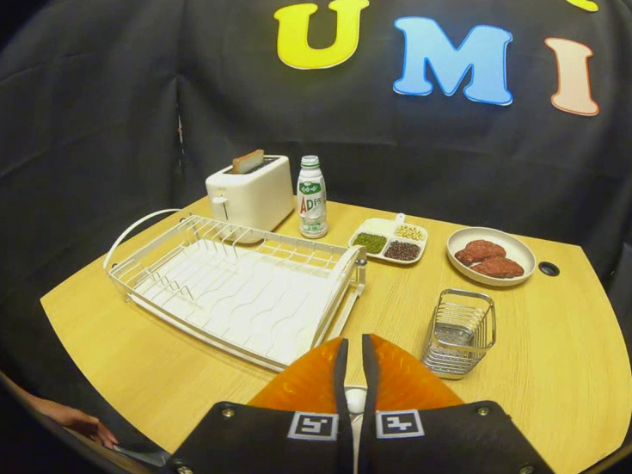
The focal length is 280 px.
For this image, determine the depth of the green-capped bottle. ~0.58 m
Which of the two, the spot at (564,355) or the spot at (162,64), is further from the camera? the spot at (162,64)
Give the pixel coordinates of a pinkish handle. I can't spot any pinkish handle.
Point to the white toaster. (250,193)
